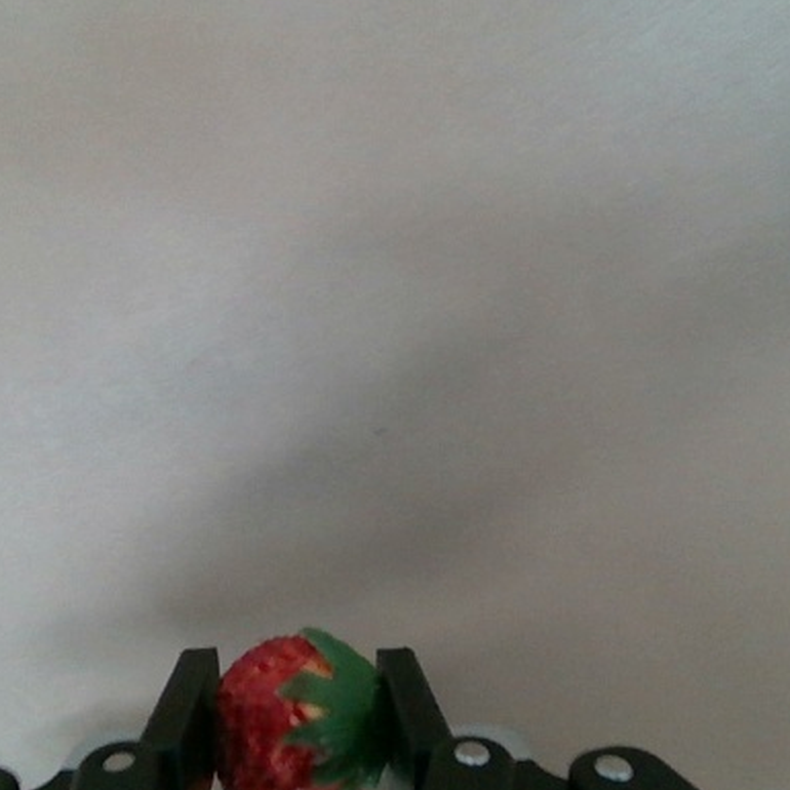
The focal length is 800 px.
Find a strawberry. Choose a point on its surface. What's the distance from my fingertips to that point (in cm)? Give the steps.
Where the fingertips would meet: pixel (301, 686), depth ≈ 16.4 cm
Strawberry: pixel (300, 717), depth ≈ 13.1 cm
Forward = object depth - fingertip depth = 13.1 - 16.4 = -3.3 cm
Right of the fingertips ≈ 0.2 cm
Down from the fingertips ≈ -0.7 cm
Total distance = sqrt(forward^2 + right^2 + down^2) = sqrt((-3.3)^2 + 0.2^2 + (-0.7)^2) = 3.4 cm
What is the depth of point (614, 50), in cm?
26.0
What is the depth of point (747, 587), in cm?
30.3
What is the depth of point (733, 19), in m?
0.25
